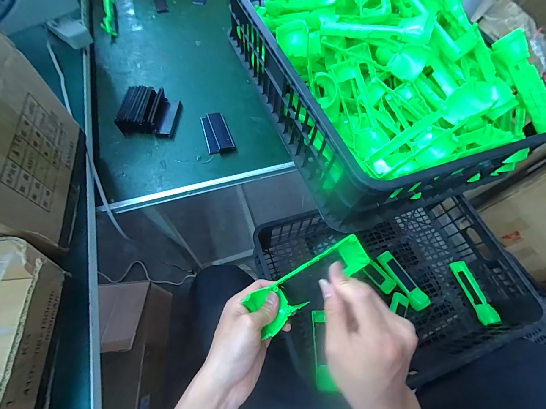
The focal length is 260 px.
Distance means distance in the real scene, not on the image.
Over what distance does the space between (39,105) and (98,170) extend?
0.13 m

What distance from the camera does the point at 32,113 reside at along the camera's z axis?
0.30m

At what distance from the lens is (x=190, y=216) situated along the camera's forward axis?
1.26 m

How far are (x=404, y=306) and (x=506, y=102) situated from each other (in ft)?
1.67

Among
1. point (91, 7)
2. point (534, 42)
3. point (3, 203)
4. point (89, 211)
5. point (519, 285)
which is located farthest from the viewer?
point (534, 42)

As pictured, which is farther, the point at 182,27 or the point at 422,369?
the point at 182,27

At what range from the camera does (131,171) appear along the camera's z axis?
1.455 feet

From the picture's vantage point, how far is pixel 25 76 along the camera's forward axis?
300mm

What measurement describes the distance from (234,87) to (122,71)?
0.25 metres

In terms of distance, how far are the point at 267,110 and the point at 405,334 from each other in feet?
1.46

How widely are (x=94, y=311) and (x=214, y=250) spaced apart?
2.753ft

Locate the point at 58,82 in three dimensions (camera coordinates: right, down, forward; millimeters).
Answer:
(-410, -233, 490)

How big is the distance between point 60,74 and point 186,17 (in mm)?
357

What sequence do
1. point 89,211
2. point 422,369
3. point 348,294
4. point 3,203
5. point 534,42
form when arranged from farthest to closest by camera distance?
point 534,42 > point 422,369 > point 89,211 > point 3,203 > point 348,294

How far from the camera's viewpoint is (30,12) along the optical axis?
498mm

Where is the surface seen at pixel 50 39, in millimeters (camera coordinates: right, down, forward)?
(-482, -358, 557)

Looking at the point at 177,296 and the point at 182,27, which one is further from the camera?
the point at 177,296

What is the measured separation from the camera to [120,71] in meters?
0.58

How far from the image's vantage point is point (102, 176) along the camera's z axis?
1.410 feet

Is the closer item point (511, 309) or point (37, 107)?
point (37, 107)

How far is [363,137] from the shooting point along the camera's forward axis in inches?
16.13

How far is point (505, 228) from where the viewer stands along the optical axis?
42.53 inches

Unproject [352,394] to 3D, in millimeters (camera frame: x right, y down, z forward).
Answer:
(67, 161, 217)
